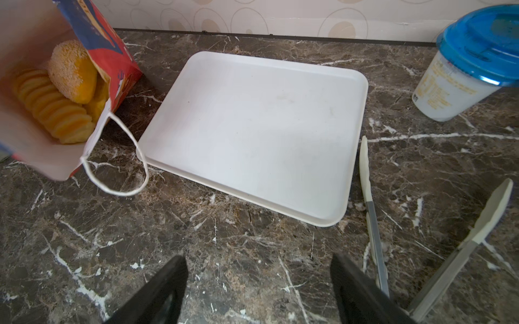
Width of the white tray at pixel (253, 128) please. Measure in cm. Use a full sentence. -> The real width of the white tray at pixel (253, 128) is roughly 38.1 centimeters.
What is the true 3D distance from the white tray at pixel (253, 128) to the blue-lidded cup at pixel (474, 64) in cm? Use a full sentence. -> distance from the white tray at pixel (253, 128) to the blue-lidded cup at pixel (474, 64) is roughly 28.5 centimeters
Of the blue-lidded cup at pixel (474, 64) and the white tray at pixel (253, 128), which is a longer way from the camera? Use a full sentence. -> For the blue-lidded cup at pixel (474, 64) versus the white tray at pixel (253, 128), the deeper object is the white tray.
